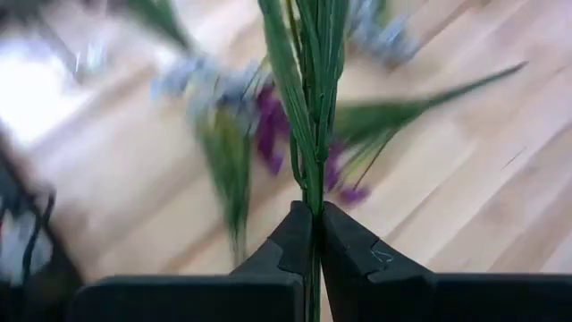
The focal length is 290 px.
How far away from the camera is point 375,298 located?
0.052 m

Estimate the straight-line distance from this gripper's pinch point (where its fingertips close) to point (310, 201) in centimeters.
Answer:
1.1

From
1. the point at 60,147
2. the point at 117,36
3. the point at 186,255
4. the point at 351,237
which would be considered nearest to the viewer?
the point at 351,237

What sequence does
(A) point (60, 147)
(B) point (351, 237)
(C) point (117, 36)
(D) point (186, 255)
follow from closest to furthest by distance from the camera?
(B) point (351, 237), (D) point (186, 255), (A) point (60, 147), (C) point (117, 36)

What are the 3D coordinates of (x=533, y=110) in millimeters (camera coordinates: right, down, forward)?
(291, -63, 340)

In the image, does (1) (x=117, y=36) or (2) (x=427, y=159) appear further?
(1) (x=117, y=36)

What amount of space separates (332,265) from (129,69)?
1.273 feet

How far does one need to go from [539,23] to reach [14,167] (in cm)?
67.2

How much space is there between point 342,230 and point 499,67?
397mm

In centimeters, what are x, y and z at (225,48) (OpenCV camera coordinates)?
(-8.1, -14.8, 37.3)

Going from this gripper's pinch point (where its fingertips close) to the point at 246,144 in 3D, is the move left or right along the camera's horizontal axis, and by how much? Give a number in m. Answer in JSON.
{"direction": "left", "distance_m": 0.058}

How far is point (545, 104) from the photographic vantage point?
34.2 centimetres

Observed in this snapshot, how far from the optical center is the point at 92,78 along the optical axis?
364 mm

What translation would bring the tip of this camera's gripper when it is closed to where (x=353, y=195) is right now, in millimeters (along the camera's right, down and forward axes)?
(61, 16, 208)

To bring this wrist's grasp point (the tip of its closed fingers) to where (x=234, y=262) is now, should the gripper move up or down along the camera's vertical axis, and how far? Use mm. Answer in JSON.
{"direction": "down", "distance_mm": 84}

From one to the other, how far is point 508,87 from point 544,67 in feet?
0.183

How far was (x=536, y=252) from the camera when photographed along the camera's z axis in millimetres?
297

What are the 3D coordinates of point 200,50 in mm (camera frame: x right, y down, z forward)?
(-114, -146, 373)

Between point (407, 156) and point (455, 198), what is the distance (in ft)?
0.218

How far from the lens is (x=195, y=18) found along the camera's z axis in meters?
0.387

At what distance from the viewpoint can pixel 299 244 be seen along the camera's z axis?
7.1 centimetres

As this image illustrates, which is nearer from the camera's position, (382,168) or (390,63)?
(382,168)

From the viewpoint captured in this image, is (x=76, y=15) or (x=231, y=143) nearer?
(x=231, y=143)

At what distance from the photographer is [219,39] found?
0.377 metres

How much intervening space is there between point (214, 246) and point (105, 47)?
0.299m

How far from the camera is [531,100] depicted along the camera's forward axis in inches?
13.53

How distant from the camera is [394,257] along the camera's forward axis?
0.065 m
